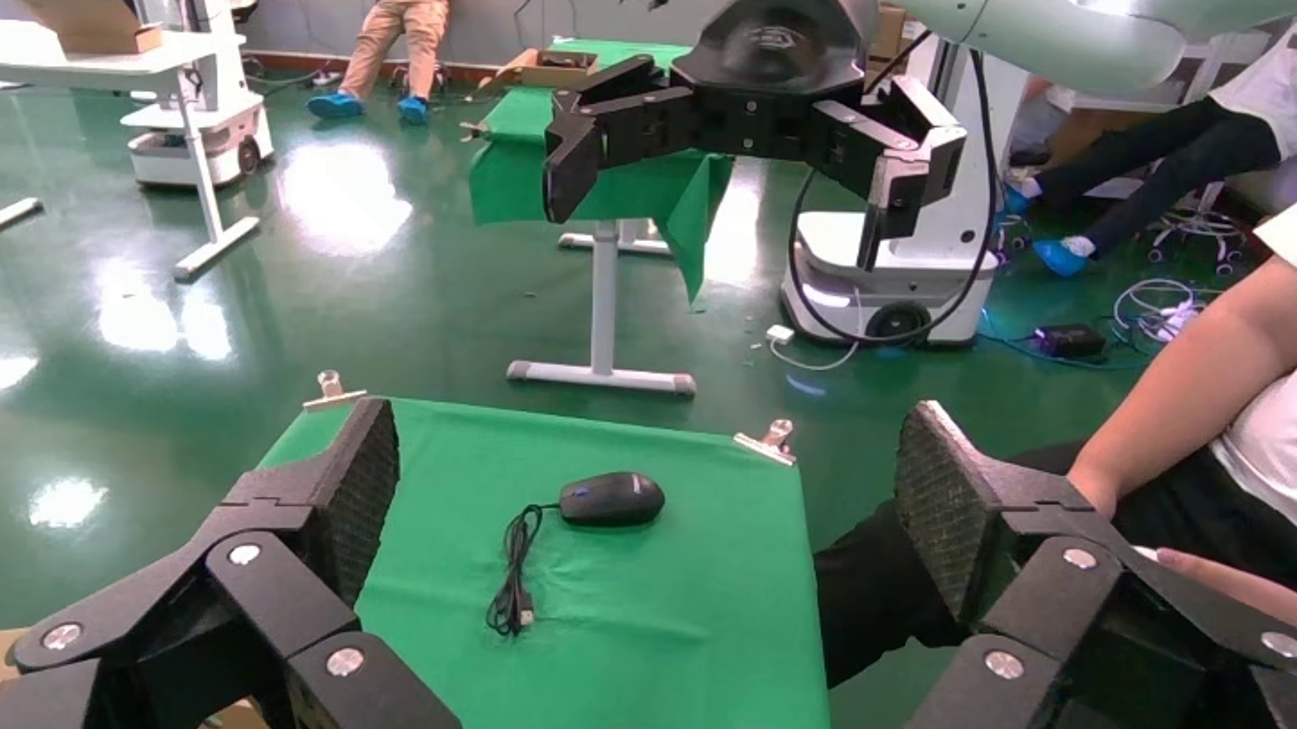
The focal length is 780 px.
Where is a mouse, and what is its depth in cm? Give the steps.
Location: (617, 500)
Endpoints: (559, 500), (663, 500)
Span in the image = 663 - 559 = 104 px
Physical span ≈ 10.6 cm
Distance = focal length × physical span / span in the image = 780 × 10.6 / 104 = 79.5 cm
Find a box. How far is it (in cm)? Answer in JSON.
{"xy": [97, 29], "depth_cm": 244.6}
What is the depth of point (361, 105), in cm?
487.0
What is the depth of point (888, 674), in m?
1.526
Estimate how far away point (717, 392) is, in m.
2.391
